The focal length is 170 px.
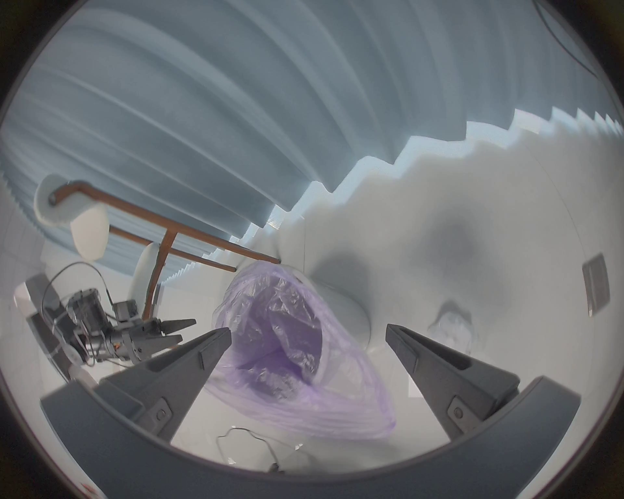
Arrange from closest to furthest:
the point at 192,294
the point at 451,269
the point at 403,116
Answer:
the point at 451,269 → the point at 403,116 → the point at 192,294

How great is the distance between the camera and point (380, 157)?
1.512 feet

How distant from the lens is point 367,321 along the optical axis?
1.234ft

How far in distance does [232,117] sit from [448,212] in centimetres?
60.5

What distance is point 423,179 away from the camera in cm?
37.8

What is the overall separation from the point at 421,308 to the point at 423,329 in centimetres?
4.7

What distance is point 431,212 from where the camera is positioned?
0.348 m

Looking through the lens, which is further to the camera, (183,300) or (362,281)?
(183,300)

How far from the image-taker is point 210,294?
3.108 feet

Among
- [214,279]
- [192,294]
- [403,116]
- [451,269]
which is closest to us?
[451,269]

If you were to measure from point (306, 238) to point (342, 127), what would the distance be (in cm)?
37.2

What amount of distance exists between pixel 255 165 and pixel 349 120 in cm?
30.6

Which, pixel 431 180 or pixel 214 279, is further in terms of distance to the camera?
pixel 214 279

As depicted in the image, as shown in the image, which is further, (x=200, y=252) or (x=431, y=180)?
(x=200, y=252)

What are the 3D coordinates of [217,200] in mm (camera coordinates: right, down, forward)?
(-348, -184, 562)

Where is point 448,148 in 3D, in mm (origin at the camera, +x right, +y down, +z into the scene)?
(385, -285, 341)

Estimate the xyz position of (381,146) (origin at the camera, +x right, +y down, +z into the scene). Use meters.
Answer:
(0.202, -0.297, 0.414)

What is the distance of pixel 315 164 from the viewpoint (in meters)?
0.453

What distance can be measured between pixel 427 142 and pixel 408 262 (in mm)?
370

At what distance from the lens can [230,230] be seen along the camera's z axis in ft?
2.554

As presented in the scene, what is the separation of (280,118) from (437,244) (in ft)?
1.509

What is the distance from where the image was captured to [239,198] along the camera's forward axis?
608 mm

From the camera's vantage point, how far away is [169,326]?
233 millimetres
